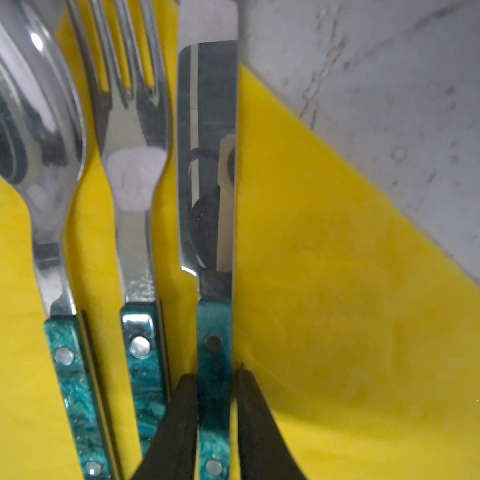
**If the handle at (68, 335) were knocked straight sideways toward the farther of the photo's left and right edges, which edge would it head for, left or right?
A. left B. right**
B

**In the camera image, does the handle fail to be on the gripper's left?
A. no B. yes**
A

